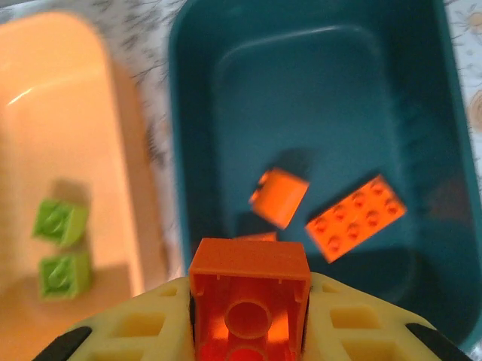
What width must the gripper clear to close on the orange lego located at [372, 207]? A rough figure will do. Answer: Roughly 3 cm
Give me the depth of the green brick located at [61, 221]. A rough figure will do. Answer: Roughly 24 cm
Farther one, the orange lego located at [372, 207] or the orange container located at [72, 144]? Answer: The orange container
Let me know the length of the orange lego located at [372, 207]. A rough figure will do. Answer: Roughly 6 cm
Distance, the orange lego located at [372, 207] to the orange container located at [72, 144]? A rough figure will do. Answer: Roughly 26 cm
